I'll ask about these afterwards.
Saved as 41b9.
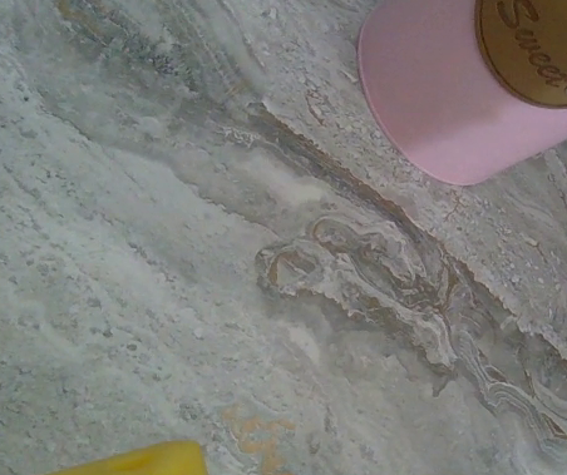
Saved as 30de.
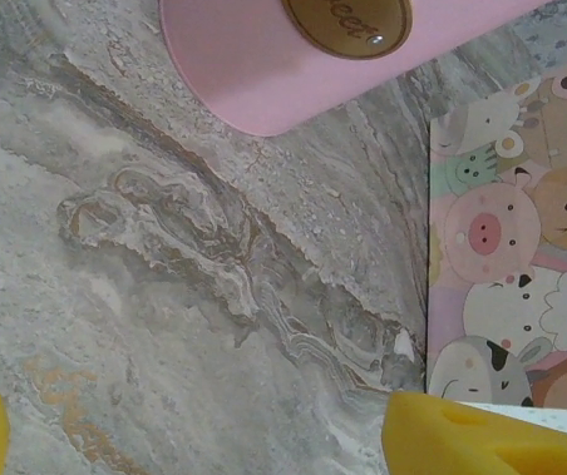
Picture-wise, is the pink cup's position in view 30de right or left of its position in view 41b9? Left
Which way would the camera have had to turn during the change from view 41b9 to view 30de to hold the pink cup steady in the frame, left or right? Left
